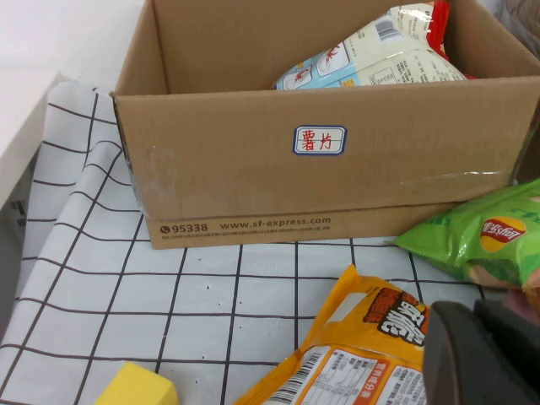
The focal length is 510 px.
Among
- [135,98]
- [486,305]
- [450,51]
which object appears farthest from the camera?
[450,51]

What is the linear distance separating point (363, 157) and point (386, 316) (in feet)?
0.43

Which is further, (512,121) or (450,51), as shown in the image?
(450,51)

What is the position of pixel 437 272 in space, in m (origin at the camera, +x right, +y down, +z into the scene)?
(0.145, 0.053, 0.435)

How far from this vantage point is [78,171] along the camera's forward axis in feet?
1.72

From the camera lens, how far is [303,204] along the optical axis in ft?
1.40

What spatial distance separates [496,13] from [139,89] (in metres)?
0.38

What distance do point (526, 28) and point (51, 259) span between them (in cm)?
47.3

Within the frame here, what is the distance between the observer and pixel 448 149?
15.61 inches

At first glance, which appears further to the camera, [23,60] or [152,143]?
[23,60]

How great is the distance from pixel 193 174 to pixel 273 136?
0.07 m

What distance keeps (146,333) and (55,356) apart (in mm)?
64

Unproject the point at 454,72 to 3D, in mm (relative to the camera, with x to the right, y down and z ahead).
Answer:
(164, -120, 450)

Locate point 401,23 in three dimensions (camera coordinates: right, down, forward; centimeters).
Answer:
(13.0, -18.0, 49.6)

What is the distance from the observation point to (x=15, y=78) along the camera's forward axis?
21.95 inches

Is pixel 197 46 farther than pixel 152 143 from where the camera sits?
Yes

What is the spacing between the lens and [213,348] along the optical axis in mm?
375

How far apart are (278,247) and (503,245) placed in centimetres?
18.3

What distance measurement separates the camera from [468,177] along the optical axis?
420 mm

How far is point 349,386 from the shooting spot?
274 millimetres

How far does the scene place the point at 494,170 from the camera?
1.364ft

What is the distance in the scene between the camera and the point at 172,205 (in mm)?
413

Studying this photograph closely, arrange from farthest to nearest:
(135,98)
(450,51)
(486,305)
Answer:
(450,51)
(135,98)
(486,305)
